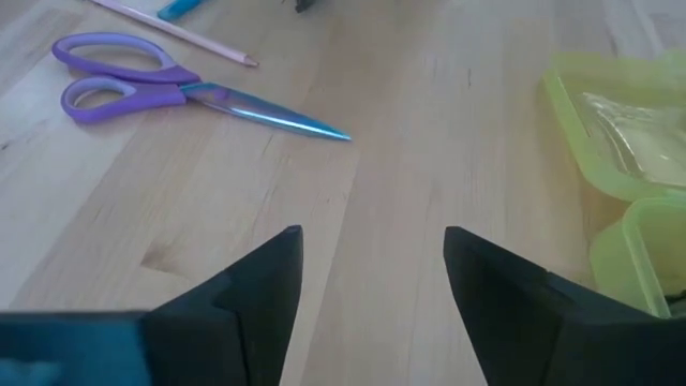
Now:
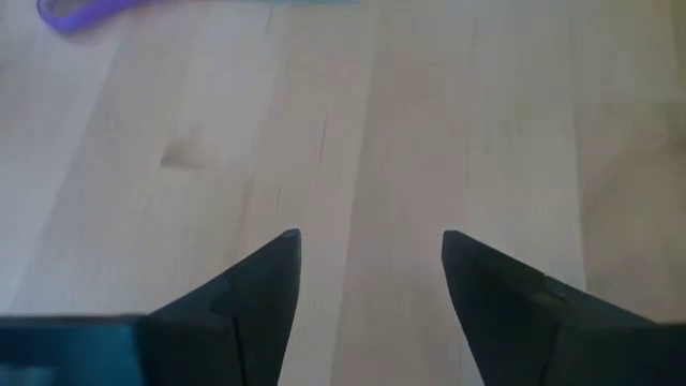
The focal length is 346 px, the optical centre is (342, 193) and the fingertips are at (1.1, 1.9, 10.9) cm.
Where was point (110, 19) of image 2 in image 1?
[127, 118]
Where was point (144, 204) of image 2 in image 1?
[114, 301]
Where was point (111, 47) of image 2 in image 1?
[120, 142]
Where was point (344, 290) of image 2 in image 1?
out of view
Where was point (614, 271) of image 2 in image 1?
out of view
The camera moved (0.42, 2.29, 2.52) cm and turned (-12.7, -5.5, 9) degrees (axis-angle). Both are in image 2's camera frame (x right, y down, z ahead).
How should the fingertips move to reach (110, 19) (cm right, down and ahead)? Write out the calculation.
Match in image 1: (127, 118)
Lens distortion: small
Without the rotation = (127, 118) rotated by (12.7, 5.5, -9) degrees = (144, 73)
Disparity in y = 73 - 19 = 54 px
Pixels from centre = 73 - 193 = -120 px
Depth = (focal length * move down - pixels from centre * move ahead) / disparity = (346 * 2.29 - (-120) * 2.52) / 54 = (792.34 - (-302.4)) / 54 = 1094.74 / 54 = 20.3 cm
Right of the camera ~ -13.8 cm
Down from the camera ~ -10.4 cm
Offset = (right, down, depth) - fingertips = (-13.8, -10.4, 20.3) - (1.1, 1.9, 10.9) = (-14.9, -12.3, 9.4) cm
Between the fingers? no
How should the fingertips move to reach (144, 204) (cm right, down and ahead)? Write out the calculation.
Match in image 1: (114, 301)
Lens distortion: small
Without the rotation = (114, 301) rotated by (12.7, 5.5, -9) degrees = (180, 246)
Disparity in y = 246 - 204 = 42 px
Pixels from centre = 246 - 193 = 53 px
Depth = (focal length * move down - pixels from centre * move ahead) / disparity = (346 * 2.29 - 53 * 2.52) / 42 = (792.34 - 133.56) / 42 = 658.78 / 42 = 15.7 cm
Right of the camera = (x - centre x) * depth / focal length = (144 - 342) * 15.7 / 346 = -9.0 cm
Down from the camera = (y - centre y) * depth / focal length = (204 - 193) * 15.7 / 346 = 0.5 cm
Offset = (right, down, depth) - fingertips = (-9.0, 0.5, 15.7) - (1.1, 1.9, 10.9) = (-10.1, -1.4, 4.8) cm
Between the fingers? no
